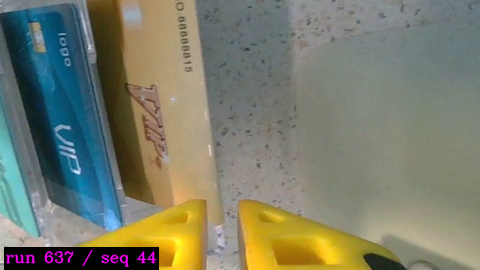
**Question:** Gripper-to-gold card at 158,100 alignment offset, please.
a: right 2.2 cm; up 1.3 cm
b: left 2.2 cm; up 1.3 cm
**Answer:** b

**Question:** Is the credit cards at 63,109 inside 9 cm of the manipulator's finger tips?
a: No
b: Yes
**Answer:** b

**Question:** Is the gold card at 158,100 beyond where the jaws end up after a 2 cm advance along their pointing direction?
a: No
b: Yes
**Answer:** b

